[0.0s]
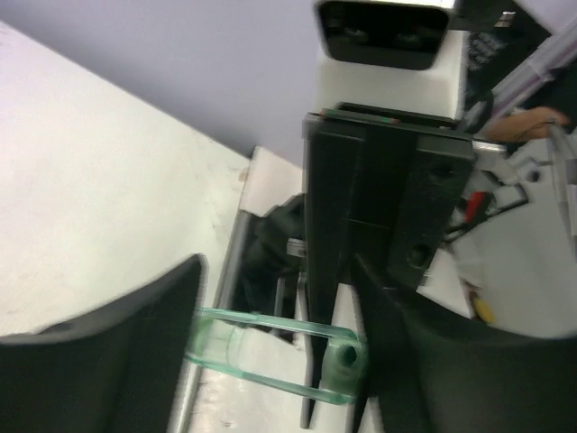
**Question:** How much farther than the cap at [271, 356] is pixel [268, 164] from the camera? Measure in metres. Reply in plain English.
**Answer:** 0.26 metres behind.

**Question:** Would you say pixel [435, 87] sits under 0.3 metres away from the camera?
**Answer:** yes

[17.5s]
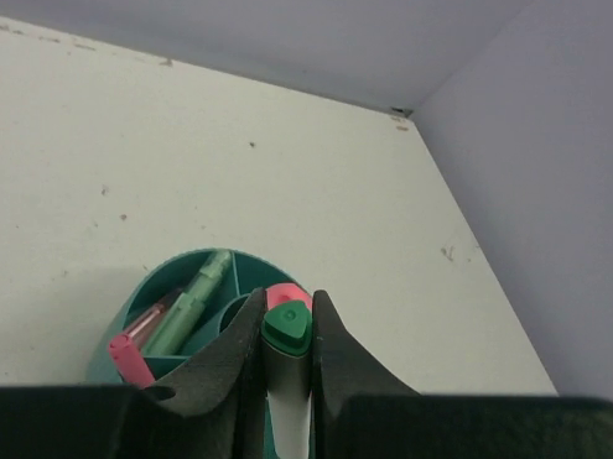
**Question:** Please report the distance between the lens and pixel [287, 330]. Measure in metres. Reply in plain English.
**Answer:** 0.12 metres.

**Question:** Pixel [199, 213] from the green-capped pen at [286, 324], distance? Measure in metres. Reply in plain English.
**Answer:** About 0.34 metres, straight-line.

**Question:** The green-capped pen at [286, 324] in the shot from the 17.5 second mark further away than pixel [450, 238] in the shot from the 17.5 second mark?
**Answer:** no

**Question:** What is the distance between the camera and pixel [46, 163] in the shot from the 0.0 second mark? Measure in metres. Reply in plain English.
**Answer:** Its depth is about 0.46 metres.

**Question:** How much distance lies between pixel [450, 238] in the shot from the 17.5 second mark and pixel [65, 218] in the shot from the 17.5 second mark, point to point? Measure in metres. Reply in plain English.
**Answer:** My estimate is 0.51 metres.

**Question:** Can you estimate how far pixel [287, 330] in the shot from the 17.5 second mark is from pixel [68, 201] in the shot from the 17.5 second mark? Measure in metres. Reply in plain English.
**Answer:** Straight line: 0.32 metres.

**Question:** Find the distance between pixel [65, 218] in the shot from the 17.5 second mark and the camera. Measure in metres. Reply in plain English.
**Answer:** Approximately 0.37 metres.

